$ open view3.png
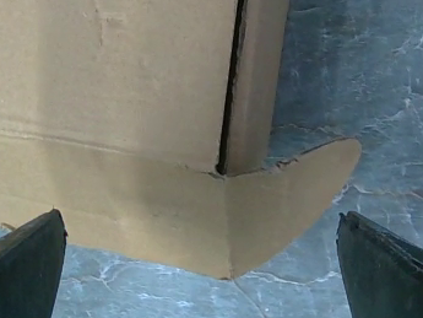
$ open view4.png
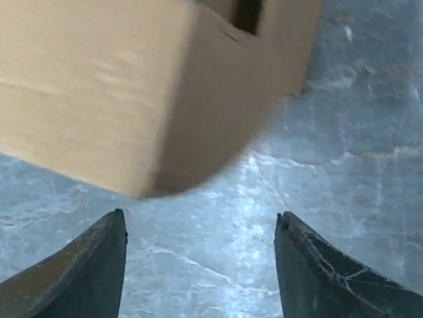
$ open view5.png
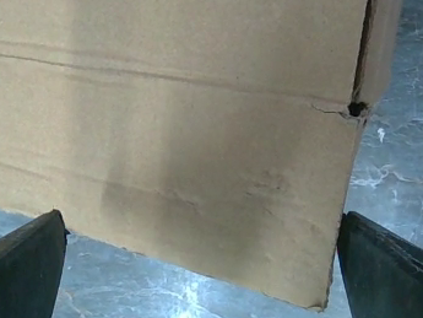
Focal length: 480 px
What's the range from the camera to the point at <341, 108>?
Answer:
12.3 cm
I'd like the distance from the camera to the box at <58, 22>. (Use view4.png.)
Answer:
15.5 cm
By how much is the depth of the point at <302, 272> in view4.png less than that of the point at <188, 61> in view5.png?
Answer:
2.5 cm
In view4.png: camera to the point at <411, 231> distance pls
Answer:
22.5 cm
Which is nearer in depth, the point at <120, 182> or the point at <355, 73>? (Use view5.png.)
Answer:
the point at <355, 73>
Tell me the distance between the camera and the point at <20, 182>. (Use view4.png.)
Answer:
33.5 cm
